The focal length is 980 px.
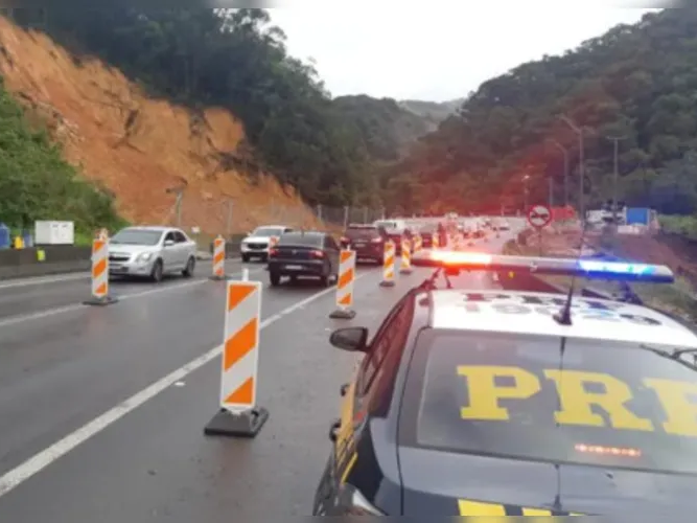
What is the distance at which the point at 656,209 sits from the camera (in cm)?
5378

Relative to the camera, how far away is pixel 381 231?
4148 cm

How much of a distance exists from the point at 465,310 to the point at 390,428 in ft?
3.32

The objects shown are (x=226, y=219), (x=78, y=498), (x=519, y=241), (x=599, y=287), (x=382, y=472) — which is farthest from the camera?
(x=226, y=219)

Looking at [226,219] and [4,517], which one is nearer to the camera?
[4,517]

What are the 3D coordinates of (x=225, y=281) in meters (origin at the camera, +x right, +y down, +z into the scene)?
(-3.33, 0.55, 26.30)

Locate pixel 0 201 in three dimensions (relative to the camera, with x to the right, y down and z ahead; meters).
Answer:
(-13.51, -2.34, 37.42)

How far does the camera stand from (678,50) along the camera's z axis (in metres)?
57.3

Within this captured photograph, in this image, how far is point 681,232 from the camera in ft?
102

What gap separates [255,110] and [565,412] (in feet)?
225

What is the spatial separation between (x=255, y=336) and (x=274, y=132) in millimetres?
63170

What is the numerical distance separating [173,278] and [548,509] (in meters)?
25.2

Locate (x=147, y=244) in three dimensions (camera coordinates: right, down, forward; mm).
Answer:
(-5434, -467, 26308)

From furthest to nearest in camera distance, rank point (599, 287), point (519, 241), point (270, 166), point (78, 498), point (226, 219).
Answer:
point (270, 166) > point (226, 219) > point (519, 241) > point (599, 287) > point (78, 498)

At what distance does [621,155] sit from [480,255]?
6461 centimetres

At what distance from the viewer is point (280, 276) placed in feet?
86.6

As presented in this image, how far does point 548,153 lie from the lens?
74.9 meters

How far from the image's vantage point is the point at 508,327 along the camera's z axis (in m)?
3.90

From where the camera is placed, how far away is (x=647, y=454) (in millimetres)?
3314

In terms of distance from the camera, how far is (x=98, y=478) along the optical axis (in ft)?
20.5

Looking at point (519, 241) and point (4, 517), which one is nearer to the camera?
point (4, 517)

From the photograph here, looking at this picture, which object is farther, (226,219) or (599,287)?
(226,219)

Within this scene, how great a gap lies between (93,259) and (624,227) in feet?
105
